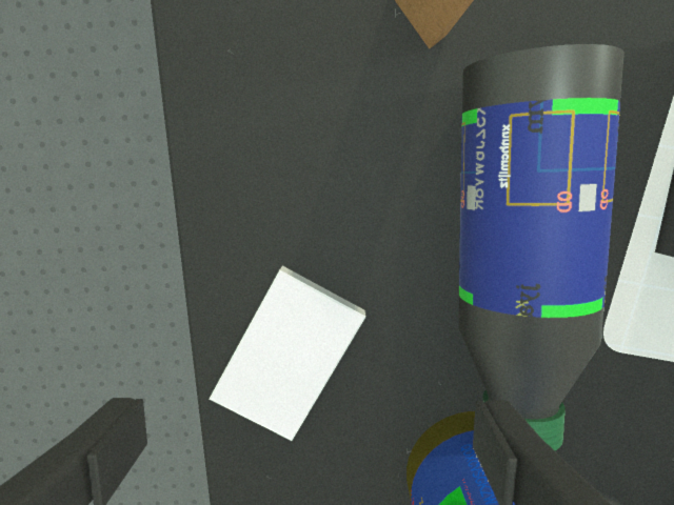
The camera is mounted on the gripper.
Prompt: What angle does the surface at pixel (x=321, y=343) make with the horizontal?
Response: About 0°

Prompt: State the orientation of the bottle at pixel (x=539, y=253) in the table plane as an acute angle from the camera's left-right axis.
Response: About 88°

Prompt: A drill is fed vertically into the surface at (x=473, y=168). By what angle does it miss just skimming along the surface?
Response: About 17°

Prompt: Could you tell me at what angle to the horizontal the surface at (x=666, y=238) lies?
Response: About 90°

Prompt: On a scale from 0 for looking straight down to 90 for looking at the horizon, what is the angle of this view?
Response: About 10°

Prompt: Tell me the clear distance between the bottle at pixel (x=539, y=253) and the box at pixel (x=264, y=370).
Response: About 1.5 inches

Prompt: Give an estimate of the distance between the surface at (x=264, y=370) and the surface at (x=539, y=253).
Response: About 4.7 inches

